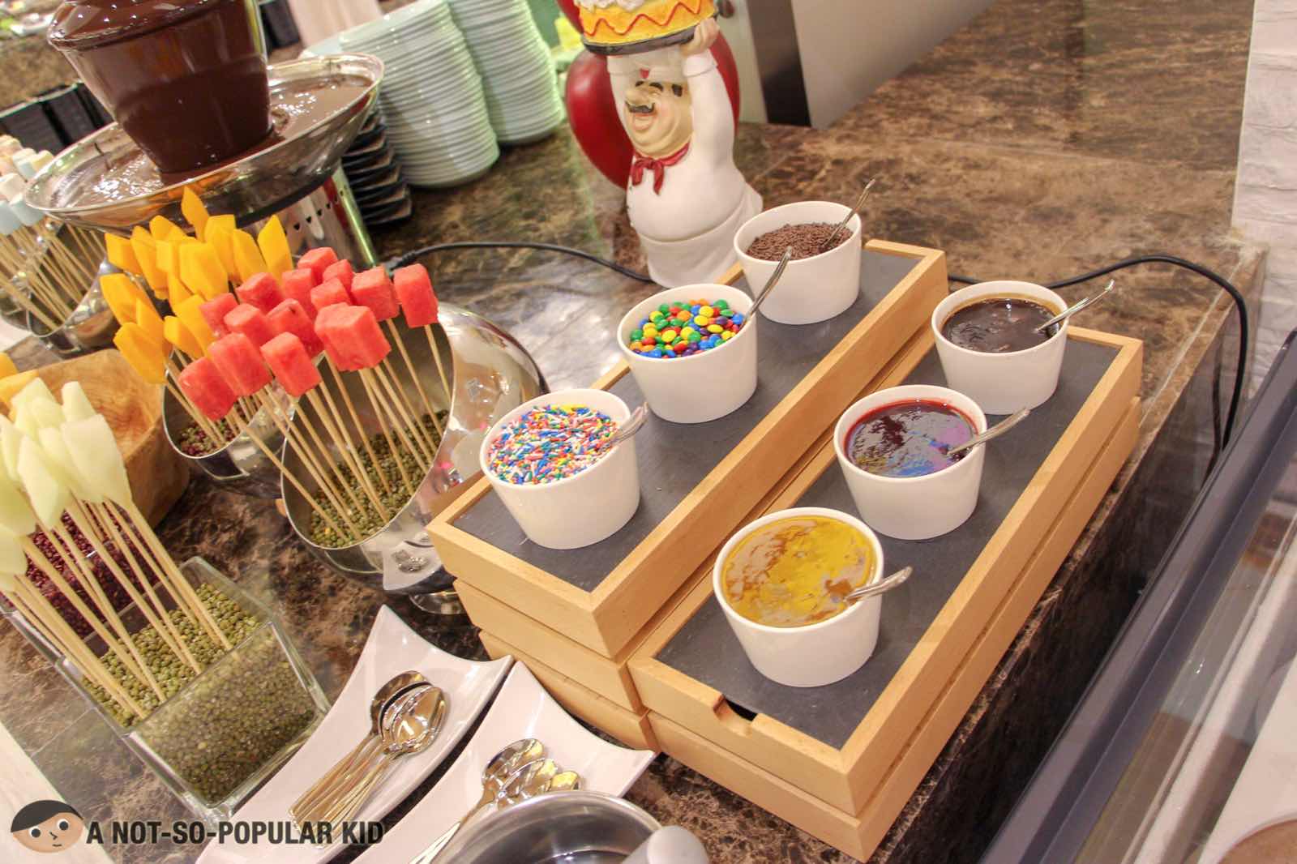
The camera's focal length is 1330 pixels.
<question>Estimate the true distance between the spot at pixel 1068,451 and the spot at pixel 1208,537. Use centimeters.</question>
<answer>Approximately 10.9 cm</answer>
<question>Work out how far the metal bowl at 233,187 is from the camera's viewpoint. Use centimeters.</question>
<answer>Approximately 107.5 cm</answer>
<question>If you stretched a string from the gray slate tray insert at 689,442 straight to the metal bowl at 233,187, how long would it be in centimeters?</question>
<answer>Approximately 46.4 cm</answer>
